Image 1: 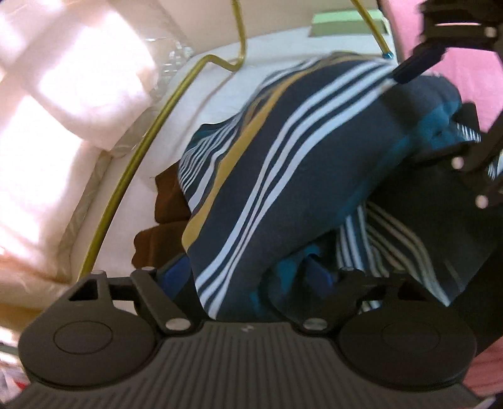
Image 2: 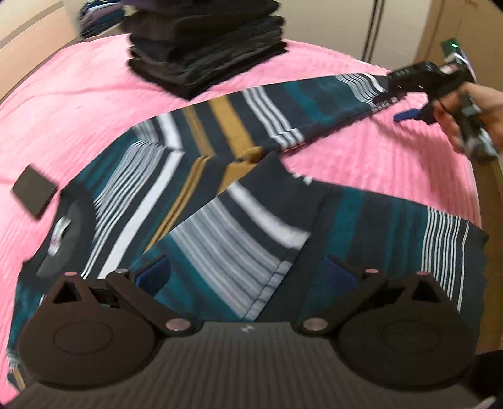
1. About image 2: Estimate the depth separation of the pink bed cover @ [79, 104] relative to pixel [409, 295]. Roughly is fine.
approximately 373 millimeters
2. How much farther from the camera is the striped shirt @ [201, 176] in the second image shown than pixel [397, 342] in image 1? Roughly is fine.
238 millimeters
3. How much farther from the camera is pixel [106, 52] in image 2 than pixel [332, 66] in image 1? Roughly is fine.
447 millimeters
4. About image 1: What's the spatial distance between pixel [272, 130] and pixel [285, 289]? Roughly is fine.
approximately 125 millimeters
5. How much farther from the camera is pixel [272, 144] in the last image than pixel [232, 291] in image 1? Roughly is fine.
117 millimeters
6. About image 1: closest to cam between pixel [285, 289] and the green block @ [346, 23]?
pixel [285, 289]
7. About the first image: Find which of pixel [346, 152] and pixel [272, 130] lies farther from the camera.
pixel [272, 130]
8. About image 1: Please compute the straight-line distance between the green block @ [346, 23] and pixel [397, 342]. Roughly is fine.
approximately 660 millimeters
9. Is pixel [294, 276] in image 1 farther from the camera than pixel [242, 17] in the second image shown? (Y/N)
N
